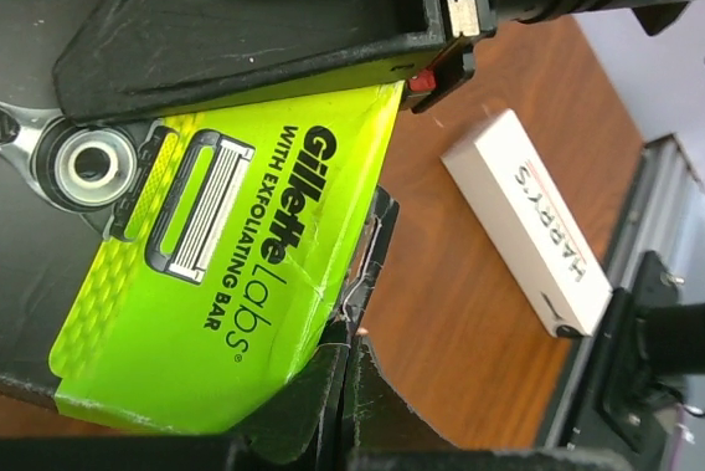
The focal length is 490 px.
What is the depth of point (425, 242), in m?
0.317
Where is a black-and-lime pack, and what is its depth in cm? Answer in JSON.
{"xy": [163, 259], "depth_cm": 10.6}
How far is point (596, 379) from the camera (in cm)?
40.4
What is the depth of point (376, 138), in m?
0.119
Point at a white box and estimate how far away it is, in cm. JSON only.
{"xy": [497, 168], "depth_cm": 32.3}
